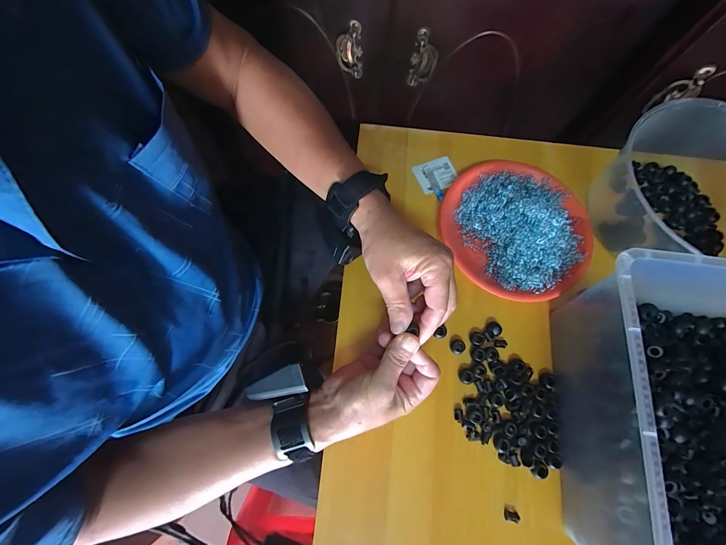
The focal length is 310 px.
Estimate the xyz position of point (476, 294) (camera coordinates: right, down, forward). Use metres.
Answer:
(0.152, 0.030, 0.420)

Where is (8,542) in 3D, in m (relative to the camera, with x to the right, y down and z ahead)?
(-0.217, 0.165, 0.192)

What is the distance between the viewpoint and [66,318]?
0.193 m

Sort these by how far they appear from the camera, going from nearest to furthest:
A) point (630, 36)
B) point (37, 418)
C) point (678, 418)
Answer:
1. point (37, 418)
2. point (678, 418)
3. point (630, 36)

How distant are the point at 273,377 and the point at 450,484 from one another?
8.94 inches

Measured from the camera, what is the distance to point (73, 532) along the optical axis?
23.9 cm

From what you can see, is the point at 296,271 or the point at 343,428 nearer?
the point at 343,428

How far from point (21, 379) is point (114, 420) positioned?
0.099m

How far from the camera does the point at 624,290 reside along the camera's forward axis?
0.267 metres

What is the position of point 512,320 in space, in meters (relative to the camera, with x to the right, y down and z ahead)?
(0.190, 0.062, 0.400)

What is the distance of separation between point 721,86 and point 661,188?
0.441 feet

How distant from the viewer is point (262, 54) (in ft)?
1.051

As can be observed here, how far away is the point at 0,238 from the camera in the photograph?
155mm

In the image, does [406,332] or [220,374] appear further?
[220,374]

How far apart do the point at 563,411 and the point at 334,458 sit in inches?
10.30

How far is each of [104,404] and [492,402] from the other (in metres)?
0.371

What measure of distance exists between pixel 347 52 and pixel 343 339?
433 millimetres

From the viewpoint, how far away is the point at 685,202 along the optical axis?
441mm

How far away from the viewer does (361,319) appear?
1.309ft

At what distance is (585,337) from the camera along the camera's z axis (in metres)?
0.372

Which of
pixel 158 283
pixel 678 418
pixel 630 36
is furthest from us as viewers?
pixel 630 36

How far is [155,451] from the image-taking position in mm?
297
